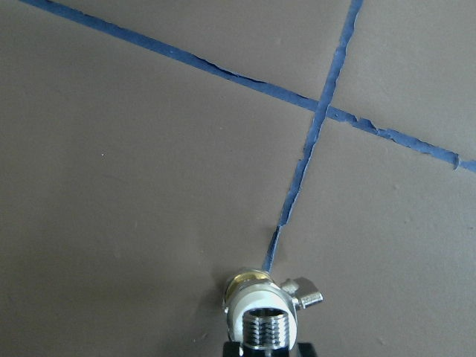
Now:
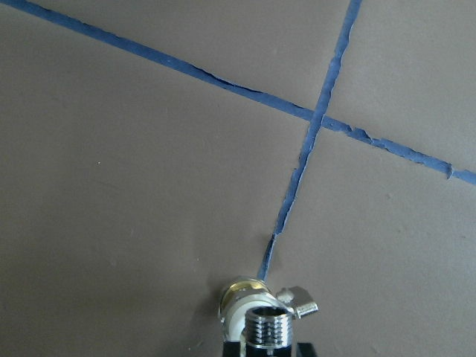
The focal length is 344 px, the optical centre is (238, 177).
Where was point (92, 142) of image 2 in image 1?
[95, 134]
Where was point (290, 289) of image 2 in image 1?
[295, 280]
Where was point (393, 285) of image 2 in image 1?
[399, 277]
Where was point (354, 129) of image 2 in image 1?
[359, 119]
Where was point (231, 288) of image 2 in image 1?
[236, 279]
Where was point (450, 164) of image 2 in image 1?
[457, 154]
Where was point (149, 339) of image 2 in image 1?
[154, 331]
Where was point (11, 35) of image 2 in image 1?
[13, 27]
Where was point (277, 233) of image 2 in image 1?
[281, 225]
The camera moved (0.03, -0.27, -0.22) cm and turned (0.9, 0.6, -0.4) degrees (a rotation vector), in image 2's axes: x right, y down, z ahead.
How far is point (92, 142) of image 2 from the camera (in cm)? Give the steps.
In image 1: (95, 134)
Lens distortion: small
Corrected for the turn = (95, 134) rotated by (-0.9, -0.6, 0.4) degrees = (91, 138)
Disparity in y = 138 − 142 = -4 px, too small to triangulate
Estimated depth ≈ 28.0 cm
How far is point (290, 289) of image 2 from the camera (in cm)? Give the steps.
In image 1: (295, 280)
Lens distortion: small
Corrected for the turn = (295, 280) rotated by (-0.9, -0.6, 0.4) degrees = (291, 286)
Disparity in y = 286 − 289 = -3 px, too small to triangulate
Estimated depth ≈ 28.0 cm
